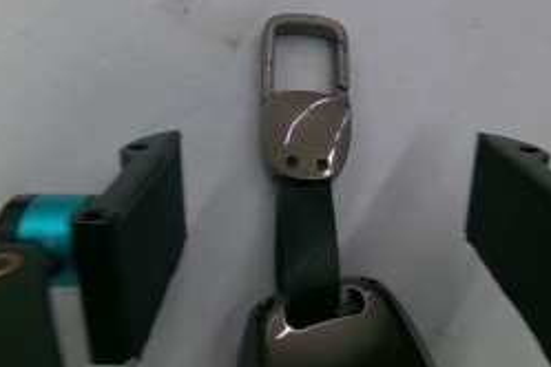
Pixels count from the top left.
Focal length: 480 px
> How wide does the hand have to open to take the silver carabiner clip (cm)? No need to be exact. Reply in plain English.
That'd be about 2 cm.
> What's the z-distance of the silver carabiner clip from the camera (cm)? No need to be exact. Reply in plain English.
I'd say 11 cm.
